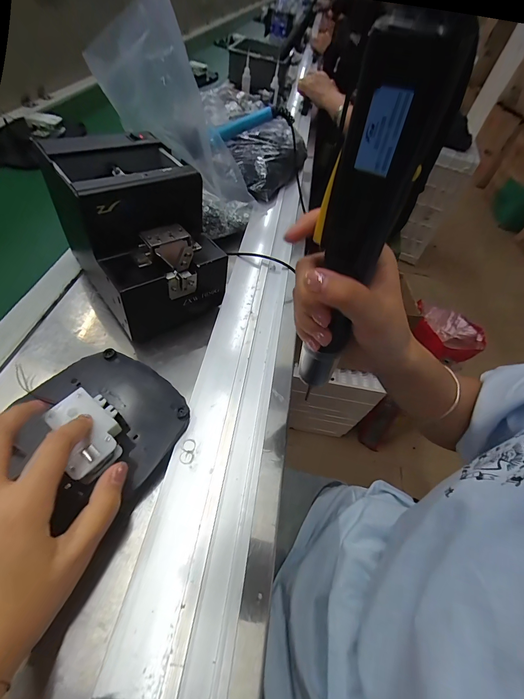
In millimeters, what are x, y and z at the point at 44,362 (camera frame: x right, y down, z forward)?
(-226, 13, 322)

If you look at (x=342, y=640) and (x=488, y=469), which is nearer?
(x=488, y=469)

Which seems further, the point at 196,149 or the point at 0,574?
the point at 196,149

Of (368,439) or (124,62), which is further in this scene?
(368,439)

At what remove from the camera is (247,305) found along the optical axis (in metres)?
0.384

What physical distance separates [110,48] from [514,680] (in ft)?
2.092

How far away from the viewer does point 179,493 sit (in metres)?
0.245

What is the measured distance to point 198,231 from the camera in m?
0.368

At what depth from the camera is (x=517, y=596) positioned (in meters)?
0.158

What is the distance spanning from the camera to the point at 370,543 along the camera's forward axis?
33.5 centimetres

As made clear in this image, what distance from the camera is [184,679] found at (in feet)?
0.605

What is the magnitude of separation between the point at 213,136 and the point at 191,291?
0.264 metres

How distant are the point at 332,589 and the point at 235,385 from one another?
22.6 centimetres

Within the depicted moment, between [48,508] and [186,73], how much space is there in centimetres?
47.6

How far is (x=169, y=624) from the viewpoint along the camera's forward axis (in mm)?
197

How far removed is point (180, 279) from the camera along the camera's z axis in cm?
33.1

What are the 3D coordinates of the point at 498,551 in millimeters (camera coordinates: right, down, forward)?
(134, 115, 176)

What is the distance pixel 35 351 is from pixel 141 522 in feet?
0.704

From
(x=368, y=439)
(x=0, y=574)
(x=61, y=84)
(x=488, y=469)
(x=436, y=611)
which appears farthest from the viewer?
(x=368, y=439)

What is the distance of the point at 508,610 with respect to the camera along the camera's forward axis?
0.516 ft

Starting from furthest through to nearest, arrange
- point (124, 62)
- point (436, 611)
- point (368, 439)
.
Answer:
point (368, 439) > point (124, 62) > point (436, 611)

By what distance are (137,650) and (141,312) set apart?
0.291 m

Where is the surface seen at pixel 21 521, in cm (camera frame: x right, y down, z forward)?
(-13.2, 9.4, 17.0)
